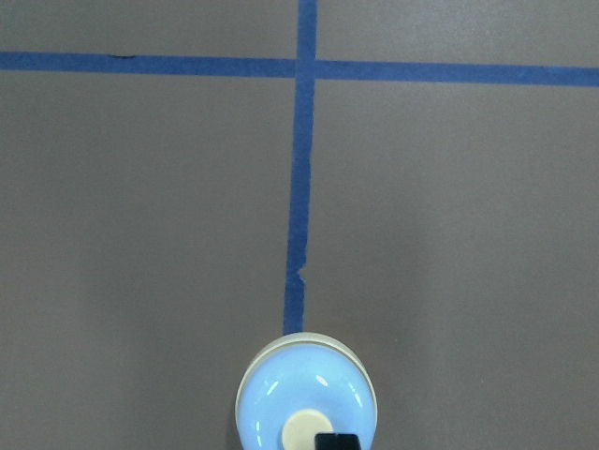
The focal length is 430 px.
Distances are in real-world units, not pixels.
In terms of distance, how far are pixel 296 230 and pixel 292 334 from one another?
0.167 feet

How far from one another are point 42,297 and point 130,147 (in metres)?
0.088

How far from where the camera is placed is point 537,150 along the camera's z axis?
0.707ft

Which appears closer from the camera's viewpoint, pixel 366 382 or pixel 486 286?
pixel 366 382

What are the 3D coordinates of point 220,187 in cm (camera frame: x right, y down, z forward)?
(-4.0, -1.8, 21.9)

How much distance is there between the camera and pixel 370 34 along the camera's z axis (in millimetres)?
222

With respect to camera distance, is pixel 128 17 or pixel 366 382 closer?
pixel 366 382

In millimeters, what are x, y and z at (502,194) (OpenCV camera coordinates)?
(101, -14, 215)

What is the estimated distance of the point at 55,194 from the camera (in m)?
0.221

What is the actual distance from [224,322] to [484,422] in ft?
0.443

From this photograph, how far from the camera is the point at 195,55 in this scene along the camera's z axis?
0.224 metres

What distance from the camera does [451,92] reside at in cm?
21.8

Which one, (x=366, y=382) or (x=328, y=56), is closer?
(x=366, y=382)

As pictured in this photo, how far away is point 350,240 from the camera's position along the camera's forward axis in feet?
0.706

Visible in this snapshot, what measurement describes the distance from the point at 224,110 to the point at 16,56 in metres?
0.116

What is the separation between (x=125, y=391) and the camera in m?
0.214

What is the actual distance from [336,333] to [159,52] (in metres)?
0.170

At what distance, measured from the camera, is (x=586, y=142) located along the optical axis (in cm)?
21.5

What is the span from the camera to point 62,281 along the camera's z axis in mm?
218

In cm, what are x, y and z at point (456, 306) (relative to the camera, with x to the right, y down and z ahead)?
(7.7, 4.1, 21.2)

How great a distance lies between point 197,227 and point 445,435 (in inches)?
6.24
